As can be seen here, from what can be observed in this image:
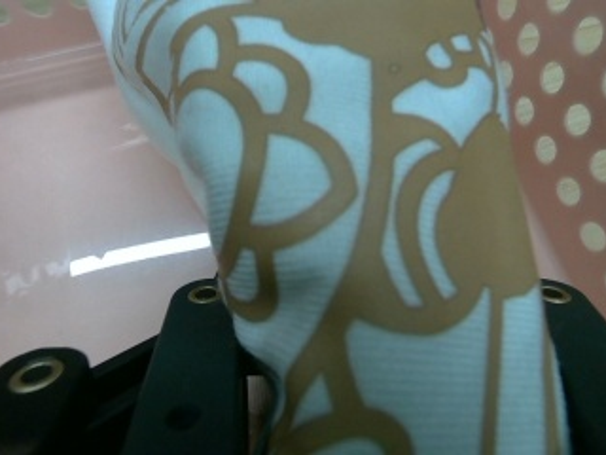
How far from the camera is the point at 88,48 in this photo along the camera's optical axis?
167mm

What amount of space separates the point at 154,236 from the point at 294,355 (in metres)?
0.096

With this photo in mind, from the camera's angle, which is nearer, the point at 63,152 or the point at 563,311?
the point at 563,311

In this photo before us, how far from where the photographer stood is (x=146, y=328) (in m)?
0.131

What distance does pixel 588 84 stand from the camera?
10.6 cm

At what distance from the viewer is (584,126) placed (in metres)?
0.110

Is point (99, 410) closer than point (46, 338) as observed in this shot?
Yes

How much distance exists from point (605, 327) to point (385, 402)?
48 millimetres

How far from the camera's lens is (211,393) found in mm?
62

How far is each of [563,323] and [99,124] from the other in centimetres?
16.0

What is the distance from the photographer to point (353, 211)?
5.7 cm

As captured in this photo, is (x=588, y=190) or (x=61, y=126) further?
(x=61, y=126)

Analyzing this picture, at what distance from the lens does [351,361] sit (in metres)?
0.056

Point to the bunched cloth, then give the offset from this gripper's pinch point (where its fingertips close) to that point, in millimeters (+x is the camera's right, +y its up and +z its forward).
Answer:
(364, 218), offset (-6, 9, -56)

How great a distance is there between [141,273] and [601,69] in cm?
14.5

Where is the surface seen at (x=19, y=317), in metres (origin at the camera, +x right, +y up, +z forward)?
(-0.089, -0.028, 0.133)

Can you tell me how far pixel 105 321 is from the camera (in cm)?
13.2

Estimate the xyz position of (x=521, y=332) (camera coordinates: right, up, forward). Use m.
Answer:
(0.031, -0.015, 0.057)
